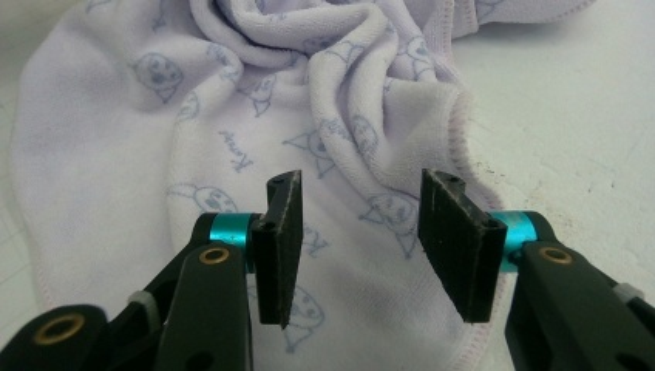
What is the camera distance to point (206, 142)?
0.524 feet

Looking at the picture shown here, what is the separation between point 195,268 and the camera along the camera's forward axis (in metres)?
0.065

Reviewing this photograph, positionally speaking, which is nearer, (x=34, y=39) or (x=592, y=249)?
(x=592, y=249)

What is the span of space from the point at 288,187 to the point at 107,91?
14.6 centimetres

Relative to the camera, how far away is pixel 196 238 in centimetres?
8.0

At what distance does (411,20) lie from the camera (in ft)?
0.564

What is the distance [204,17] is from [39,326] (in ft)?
0.542

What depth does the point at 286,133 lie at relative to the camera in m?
0.166

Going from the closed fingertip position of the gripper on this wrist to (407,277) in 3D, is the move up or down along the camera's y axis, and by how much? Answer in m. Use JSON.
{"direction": "down", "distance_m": 0.025}

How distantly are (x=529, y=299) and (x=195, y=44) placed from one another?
0.181 metres

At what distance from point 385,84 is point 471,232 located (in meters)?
0.096

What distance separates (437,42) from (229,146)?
0.126 metres

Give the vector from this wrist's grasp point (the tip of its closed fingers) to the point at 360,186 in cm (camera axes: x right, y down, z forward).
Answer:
(0.5, -0.8, 2.9)

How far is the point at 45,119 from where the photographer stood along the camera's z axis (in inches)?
6.81

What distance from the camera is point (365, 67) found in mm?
151

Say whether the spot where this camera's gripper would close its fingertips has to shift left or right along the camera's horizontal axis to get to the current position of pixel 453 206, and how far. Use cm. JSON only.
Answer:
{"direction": "right", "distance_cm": 2.1}

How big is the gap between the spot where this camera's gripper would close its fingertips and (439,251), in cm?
3.5

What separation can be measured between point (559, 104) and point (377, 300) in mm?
135

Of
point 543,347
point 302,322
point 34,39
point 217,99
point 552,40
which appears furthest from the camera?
point 34,39

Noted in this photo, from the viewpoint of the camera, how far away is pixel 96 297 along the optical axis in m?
0.128

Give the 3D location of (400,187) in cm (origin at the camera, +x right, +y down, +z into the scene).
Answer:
(3.0, 0.1, 13.6)

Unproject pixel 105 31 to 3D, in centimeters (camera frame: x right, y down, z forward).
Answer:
(-11.3, -8.0, 17.1)

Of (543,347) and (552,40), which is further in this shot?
(552,40)

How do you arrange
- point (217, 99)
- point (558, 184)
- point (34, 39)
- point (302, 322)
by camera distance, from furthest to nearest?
point (34, 39), point (217, 99), point (558, 184), point (302, 322)

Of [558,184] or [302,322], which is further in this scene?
[558,184]

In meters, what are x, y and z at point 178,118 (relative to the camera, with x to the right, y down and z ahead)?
(-0.073, -0.034, 0.165)

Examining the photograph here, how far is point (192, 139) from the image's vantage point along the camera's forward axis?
15.8cm
